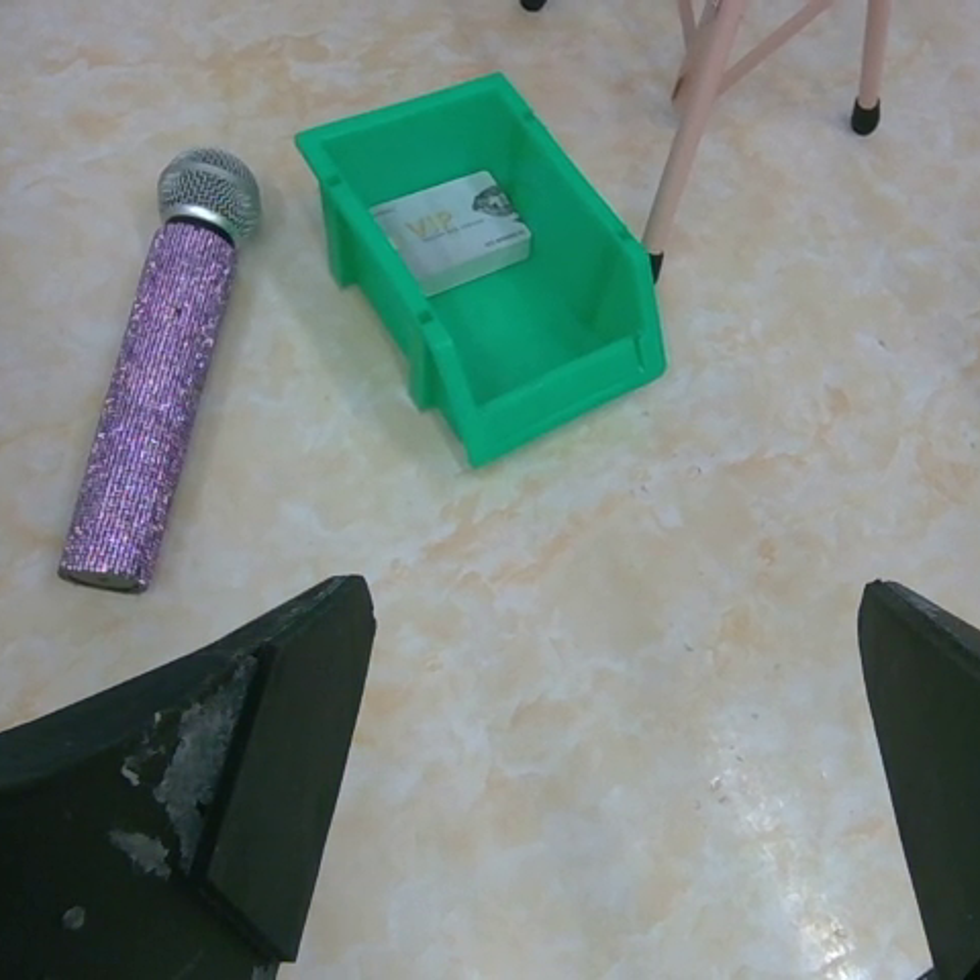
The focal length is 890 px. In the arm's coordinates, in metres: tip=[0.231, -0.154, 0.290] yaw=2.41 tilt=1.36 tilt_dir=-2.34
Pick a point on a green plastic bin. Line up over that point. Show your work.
Green plastic bin: pixel (531, 346)
Going straight down, the gripper lands at: (489, 823)
Gap right in the image ≈ 0.006 m
Gap up in the image ≈ 0.252 m
Image right, in the arm's axes = (cos(yaw), sin(yaw)) = (cos(2.41), sin(2.41)) = (-0.744, 0.668)
Image up, in the arm's axes = (-sin(yaw), cos(yaw)) = (-0.668, -0.744)
Move = gap right · image right + gap up · image up = 0.006 · (-0.744, 0.668) + 0.252 · (-0.668, -0.744) = (-0.173, -0.183) m
Target = tip + move = (0.231, -0.154) + (-0.173, -0.183) = (0.058, -0.337) m
Distance to move = √((-0.173)² + (-0.183)²) = 0.252 m
Lined up before moving (within 0.02 m)? 0.252 ≥ 0.02, so no
